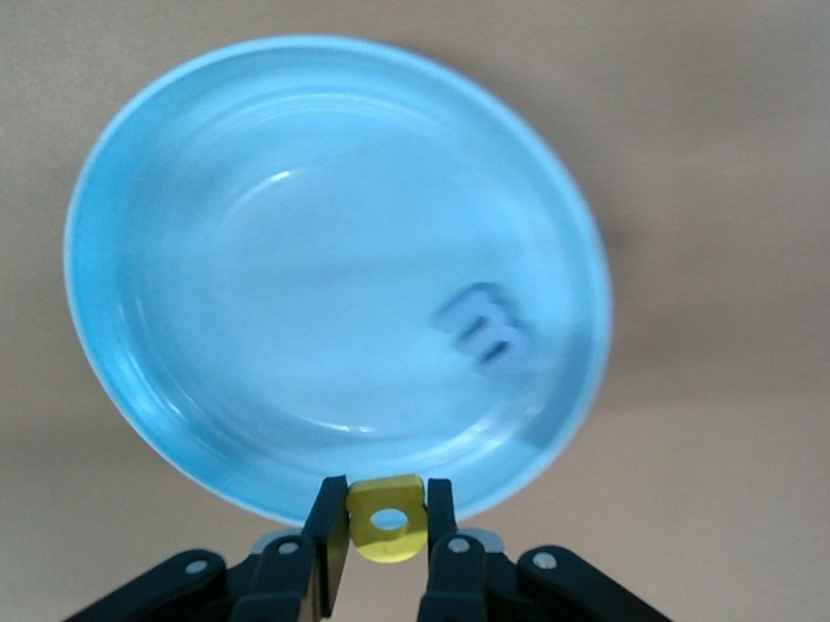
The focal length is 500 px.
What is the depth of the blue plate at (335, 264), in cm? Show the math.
Actual size ≈ 19.1 cm
Opposite edges: (67, 288), (606, 267)
Size in pixels = sqrt((606 - 67)^2 + (288 - 267)^2) = 539 px
Distance = focal length * actual size / size in pixels = 500 * 19.1 / 539 = 17.7 cm
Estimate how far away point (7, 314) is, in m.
0.223
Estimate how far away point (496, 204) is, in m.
0.177
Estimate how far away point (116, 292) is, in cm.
19.3
